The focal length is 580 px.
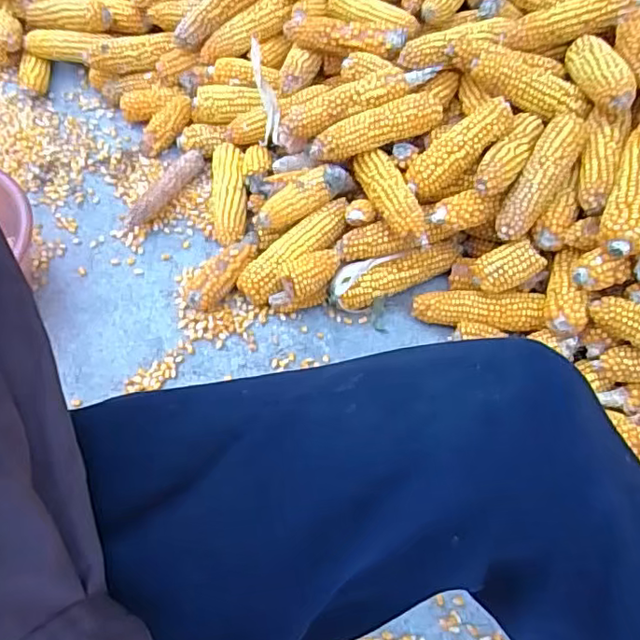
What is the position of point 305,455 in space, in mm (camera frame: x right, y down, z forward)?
(-7, 66, 282)

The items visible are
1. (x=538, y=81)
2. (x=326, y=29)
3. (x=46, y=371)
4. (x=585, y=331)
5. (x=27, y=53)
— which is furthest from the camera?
(x=27, y=53)

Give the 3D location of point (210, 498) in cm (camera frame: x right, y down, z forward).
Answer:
(-5.2, 8.6, 27.8)

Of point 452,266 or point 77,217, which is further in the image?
point 77,217

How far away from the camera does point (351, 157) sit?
0.768 metres

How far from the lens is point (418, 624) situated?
57.5 centimetres

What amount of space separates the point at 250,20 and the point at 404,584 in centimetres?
85.7

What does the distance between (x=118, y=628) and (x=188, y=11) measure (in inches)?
35.63

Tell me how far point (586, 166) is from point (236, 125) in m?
0.481

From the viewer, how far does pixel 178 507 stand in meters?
0.277

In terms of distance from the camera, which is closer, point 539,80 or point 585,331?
point 585,331

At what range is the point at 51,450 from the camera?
27.5 cm

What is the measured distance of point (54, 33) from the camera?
956mm

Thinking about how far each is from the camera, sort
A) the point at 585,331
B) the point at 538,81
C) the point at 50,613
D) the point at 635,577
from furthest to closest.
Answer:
the point at 538,81 > the point at 585,331 > the point at 635,577 > the point at 50,613

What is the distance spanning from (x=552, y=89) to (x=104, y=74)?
2.230 ft

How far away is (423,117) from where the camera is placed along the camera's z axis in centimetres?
74.2

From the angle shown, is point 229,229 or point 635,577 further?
point 229,229

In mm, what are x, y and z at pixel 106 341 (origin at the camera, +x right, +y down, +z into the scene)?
(-269, 28, 733)

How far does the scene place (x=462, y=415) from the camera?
0.284 metres

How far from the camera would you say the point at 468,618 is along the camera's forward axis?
577 mm

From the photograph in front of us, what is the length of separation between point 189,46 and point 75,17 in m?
0.223

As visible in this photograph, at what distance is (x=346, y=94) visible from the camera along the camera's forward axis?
766mm

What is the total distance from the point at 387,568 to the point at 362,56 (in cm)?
72.1
